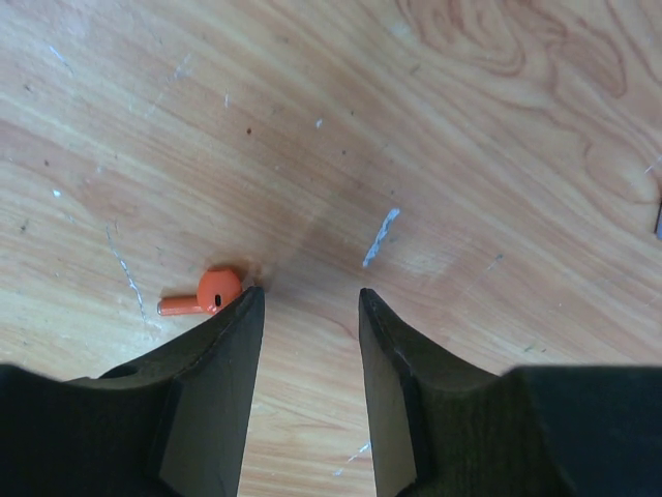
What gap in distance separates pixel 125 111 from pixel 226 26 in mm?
36

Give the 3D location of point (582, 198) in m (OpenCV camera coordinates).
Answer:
(0.094, -0.018, 0.148)

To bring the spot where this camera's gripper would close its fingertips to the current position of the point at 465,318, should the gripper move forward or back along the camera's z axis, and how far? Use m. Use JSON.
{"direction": "forward", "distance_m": 0.028}

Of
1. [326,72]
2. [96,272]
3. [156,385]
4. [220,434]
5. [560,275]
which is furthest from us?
[560,275]

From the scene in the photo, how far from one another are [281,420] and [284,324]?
69 millimetres

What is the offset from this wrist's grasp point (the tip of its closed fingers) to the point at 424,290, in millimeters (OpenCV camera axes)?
(46, -1, 15)

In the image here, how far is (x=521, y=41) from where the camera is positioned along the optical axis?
4.43 inches

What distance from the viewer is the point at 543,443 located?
3.1 centimetres

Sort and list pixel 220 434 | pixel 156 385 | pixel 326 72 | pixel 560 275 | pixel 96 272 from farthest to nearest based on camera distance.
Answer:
pixel 560 275, pixel 96 272, pixel 326 72, pixel 220 434, pixel 156 385

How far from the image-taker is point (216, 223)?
13.3 centimetres

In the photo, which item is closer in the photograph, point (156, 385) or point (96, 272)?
point (156, 385)

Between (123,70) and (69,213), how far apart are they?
49mm

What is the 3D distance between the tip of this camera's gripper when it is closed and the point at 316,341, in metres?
0.032

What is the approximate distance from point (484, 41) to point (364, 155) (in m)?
0.046

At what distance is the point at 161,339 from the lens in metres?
0.160

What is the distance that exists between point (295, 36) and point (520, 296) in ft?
0.455

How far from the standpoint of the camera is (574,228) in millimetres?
156

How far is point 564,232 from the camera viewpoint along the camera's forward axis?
0.156 metres

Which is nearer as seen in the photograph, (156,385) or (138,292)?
(156,385)

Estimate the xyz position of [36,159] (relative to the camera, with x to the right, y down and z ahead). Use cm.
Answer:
(-8.3, -2.5, 11.3)

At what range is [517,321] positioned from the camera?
0.601 ft

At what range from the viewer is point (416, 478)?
0.067 meters

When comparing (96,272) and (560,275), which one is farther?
(560,275)

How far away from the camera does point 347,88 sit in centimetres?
11.4

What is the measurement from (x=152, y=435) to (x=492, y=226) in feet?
0.431

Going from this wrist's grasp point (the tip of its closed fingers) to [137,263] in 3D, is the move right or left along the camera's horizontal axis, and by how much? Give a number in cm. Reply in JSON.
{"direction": "left", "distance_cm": 5.9}

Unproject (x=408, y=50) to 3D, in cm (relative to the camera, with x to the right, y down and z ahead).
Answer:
(2.2, -5.4, 11.0)
